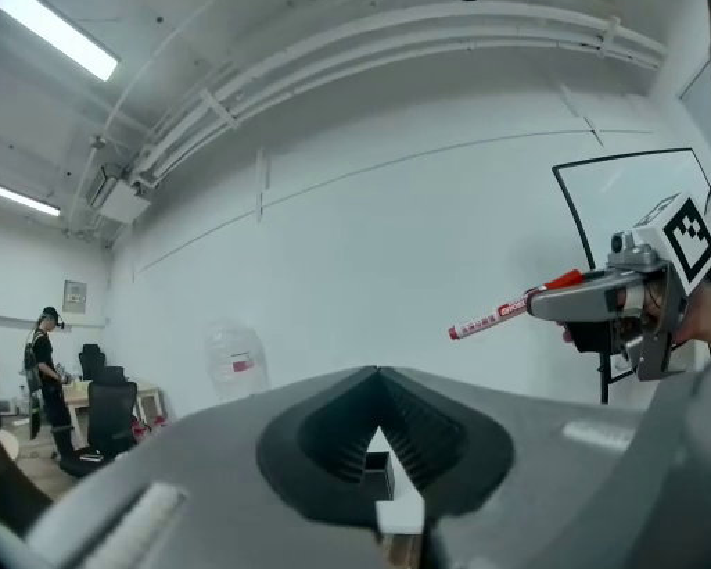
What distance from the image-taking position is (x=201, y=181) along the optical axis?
1686 mm

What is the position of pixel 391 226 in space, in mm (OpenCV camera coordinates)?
(191, -307, 1072)

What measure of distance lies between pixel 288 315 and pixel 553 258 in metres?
1.476

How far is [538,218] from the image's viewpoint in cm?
82.2

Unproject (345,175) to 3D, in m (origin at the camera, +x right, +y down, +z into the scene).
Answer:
(-0.069, -0.673, 1.191)

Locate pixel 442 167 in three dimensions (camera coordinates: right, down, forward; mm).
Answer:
(491, -661, 1009)

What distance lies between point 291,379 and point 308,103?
208.5cm

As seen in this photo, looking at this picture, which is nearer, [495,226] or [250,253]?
[495,226]

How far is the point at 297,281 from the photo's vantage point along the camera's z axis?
1.218m

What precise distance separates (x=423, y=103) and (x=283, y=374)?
1.987 m

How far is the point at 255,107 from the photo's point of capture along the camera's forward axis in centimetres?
105.5

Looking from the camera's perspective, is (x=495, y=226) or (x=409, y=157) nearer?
(x=495, y=226)

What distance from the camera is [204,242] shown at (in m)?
1.535

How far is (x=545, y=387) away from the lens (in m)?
0.752

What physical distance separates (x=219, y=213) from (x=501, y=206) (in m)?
1.997

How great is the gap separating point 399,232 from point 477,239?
15.84 inches

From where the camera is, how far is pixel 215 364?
3.421 feet

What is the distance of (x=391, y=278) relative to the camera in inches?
41.30

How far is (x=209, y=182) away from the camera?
5.347 feet

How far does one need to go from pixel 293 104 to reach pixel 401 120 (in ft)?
3.443

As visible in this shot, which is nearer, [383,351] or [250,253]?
[383,351]
